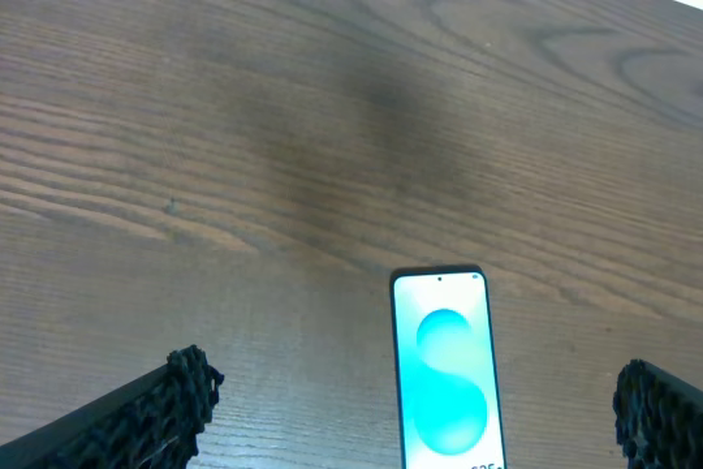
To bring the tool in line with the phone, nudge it right.
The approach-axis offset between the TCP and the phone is 17.2 centimeters.
